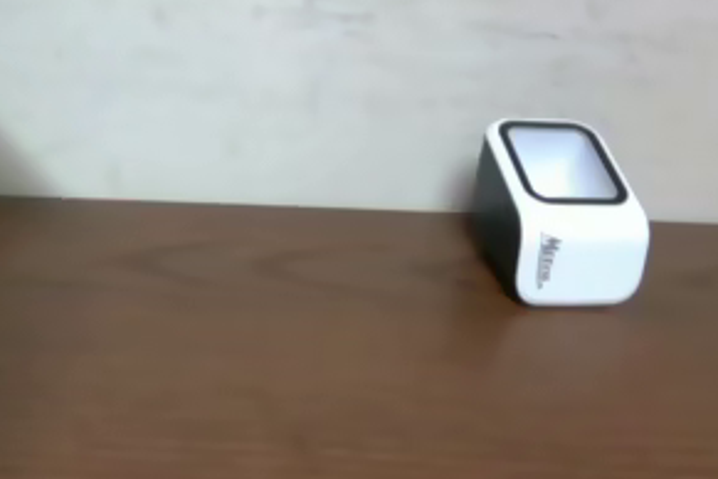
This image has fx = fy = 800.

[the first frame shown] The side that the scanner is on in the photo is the right.
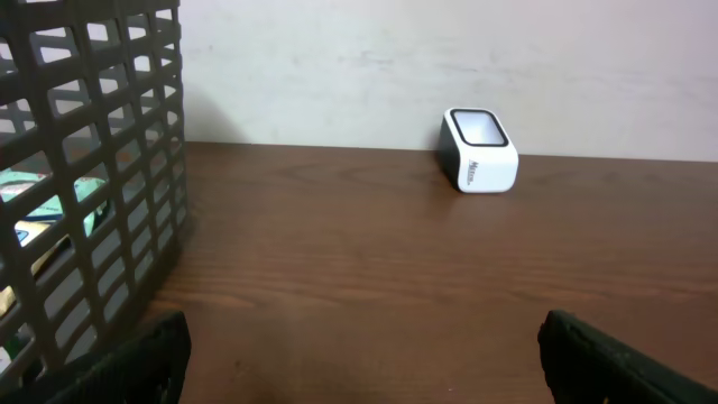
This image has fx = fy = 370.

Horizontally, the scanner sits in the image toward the right.
